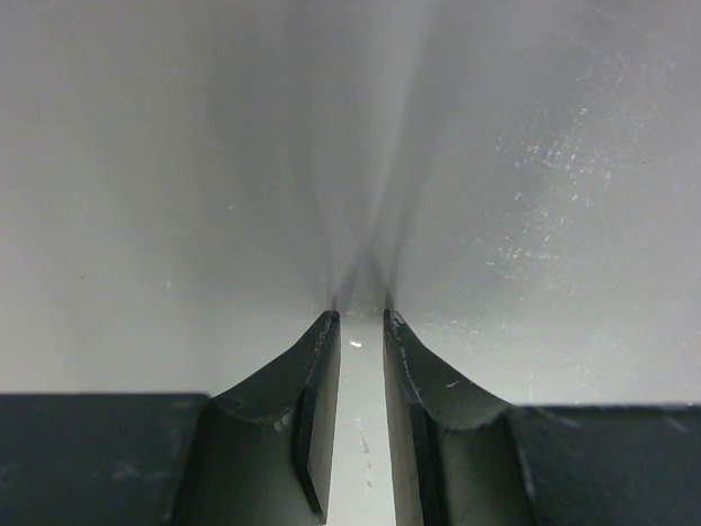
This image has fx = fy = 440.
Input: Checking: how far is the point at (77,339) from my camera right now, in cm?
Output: 17 cm
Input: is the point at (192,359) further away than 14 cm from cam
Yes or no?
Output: Yes
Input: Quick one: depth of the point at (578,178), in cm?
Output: 12 cm
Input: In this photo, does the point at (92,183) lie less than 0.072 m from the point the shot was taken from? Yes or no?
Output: No
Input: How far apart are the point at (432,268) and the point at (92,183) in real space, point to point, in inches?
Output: 4 in
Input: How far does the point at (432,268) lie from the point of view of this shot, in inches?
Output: 6 in
